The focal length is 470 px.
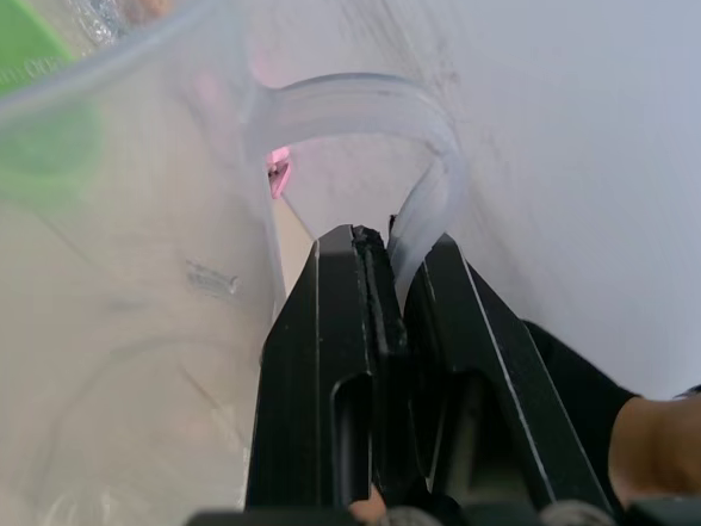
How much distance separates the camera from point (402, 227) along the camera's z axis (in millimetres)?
75

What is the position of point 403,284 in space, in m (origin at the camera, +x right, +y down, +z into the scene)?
(0.008, 0.003, 0.069)

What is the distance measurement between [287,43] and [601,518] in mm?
602

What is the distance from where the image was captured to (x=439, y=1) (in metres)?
0.534

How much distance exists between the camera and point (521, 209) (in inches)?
26.82

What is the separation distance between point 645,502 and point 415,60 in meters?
0.601

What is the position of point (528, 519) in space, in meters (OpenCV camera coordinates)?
(0.020, 0.029, 0.053)

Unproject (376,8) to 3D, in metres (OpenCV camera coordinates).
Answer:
(0.032, -0.311, 0.559)

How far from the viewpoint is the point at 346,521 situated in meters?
0.050

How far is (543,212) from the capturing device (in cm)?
67.4

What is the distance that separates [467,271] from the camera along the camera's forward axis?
68mm

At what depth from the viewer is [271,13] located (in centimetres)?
54.9

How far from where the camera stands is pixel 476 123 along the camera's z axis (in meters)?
0.610

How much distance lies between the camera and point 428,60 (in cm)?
57.7
